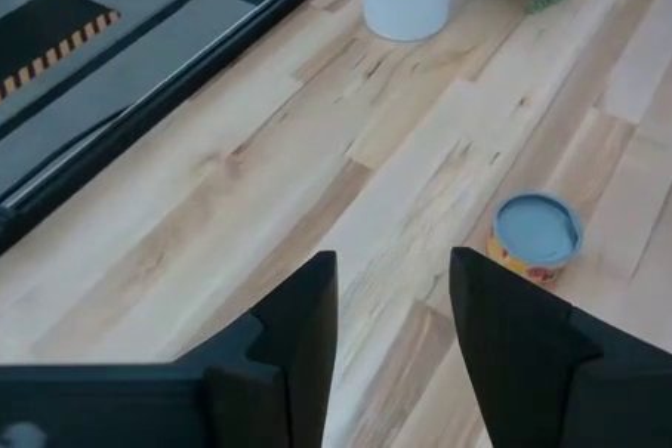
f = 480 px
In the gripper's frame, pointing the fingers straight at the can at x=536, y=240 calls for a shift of 13.0 cm to the right and 10.4 cm down.
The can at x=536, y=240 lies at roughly 35.7 cm from the camera.
